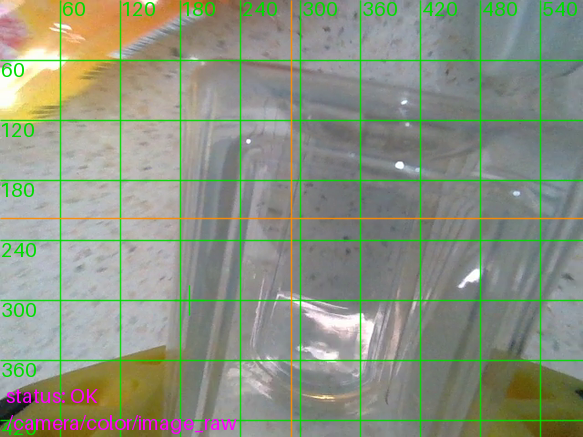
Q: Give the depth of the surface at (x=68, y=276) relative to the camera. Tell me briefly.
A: The surface at (x=68, y=276) sits about 0.174 meters away.
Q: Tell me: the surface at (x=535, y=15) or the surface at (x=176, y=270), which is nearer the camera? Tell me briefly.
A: Going with the surface at (x=535, y=15).
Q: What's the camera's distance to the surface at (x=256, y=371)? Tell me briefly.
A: Somewhere near 0.164 meters.
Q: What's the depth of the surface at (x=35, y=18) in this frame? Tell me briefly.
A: 0.090 meters or so.
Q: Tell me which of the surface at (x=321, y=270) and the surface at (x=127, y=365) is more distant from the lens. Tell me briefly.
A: Probably the surface at (x=321, y=270).
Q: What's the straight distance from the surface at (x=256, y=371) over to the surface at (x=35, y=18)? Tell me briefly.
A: Straight line: 0.150 meters.
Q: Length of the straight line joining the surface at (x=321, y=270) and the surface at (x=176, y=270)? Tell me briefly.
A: Just about 0.066 meters.
